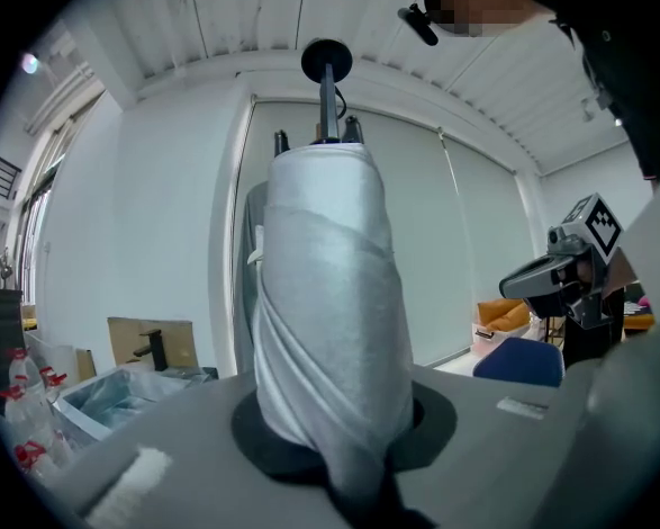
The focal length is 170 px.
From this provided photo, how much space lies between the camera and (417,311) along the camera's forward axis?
1.014 m

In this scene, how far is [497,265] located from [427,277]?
97.0cm

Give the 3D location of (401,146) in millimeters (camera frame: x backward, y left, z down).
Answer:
(-1170, -577, -978)

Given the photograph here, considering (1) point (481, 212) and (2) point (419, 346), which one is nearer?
(2) point (419, 346)

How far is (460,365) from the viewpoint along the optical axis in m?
0.996

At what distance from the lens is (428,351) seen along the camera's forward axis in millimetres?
1006

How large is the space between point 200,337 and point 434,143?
2234 millimetres

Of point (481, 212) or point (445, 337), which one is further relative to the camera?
point (481, 212)

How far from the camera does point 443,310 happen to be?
1055mm

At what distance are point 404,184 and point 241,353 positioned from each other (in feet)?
4.431

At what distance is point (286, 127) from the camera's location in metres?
1.008

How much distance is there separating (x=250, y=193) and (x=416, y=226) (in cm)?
103.9

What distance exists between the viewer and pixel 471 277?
1.135m

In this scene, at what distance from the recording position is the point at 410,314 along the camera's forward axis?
1001 millimetres

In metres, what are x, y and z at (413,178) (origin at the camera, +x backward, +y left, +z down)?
(-1.140, -0.630, -0.670)

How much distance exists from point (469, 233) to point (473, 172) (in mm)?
812

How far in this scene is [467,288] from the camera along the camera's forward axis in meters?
1.114

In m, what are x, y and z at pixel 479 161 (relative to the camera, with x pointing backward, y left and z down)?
(-1.408, -1.743, -1.250)

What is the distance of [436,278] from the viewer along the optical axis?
3.503 feet

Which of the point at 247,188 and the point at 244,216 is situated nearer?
the point at 244,216

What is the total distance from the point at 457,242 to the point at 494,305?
0.594 meters

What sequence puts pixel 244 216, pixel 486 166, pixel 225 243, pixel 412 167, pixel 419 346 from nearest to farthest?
pixel 244 216 → pixel 225 243 → pixel 419 346 → pixel 412 167 → pixel 486 166

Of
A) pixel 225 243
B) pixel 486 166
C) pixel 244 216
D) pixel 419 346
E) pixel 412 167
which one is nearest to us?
pixel 244 216
